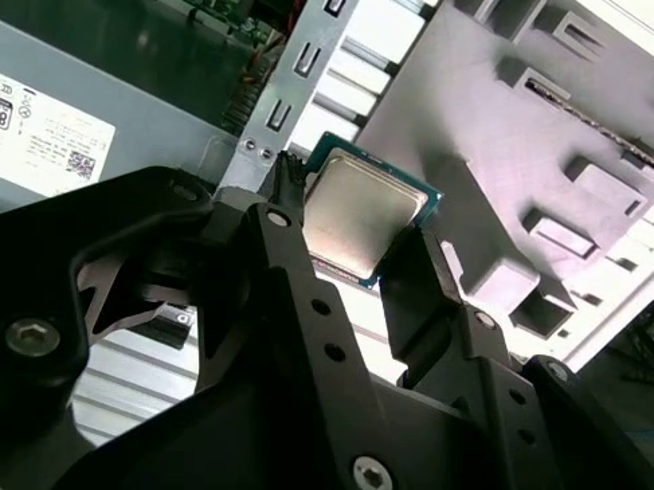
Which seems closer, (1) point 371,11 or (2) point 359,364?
(2) point 359,364

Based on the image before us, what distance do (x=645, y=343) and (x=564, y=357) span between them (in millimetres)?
1042

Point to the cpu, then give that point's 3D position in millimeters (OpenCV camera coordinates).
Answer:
(356, 216), at (8, -8, 152)

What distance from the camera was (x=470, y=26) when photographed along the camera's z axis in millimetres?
334

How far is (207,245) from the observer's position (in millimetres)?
106

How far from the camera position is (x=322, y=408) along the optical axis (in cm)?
7.0

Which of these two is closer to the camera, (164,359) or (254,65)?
(254,65)

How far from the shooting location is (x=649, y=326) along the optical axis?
56.04 inches

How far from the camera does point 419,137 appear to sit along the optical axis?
1.215ft

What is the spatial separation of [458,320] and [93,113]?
160 mm

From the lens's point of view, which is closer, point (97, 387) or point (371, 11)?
point (371, 11)

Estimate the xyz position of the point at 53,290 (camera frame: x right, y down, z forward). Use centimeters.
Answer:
(-3.9, 0.6, 7.3)

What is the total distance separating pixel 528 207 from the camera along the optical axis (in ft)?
1.309

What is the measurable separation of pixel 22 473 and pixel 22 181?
7.38 inches

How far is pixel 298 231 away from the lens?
0.113 metres

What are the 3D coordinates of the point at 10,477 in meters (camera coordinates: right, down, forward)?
(-0.037, 0.027, 0.059)

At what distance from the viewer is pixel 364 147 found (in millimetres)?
374
